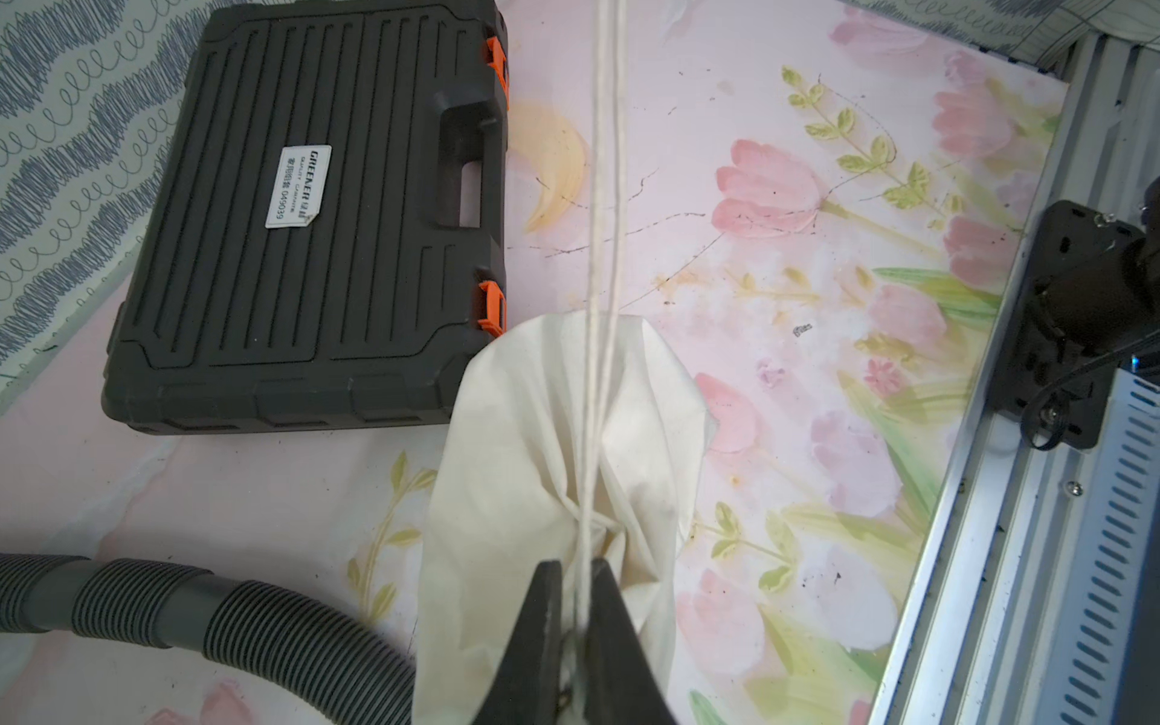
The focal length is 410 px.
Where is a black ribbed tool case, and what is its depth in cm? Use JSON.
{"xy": [301, 219], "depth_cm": 30.8}
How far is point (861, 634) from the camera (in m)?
0.286
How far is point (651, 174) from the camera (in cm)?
39.6
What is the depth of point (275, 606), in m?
0.276
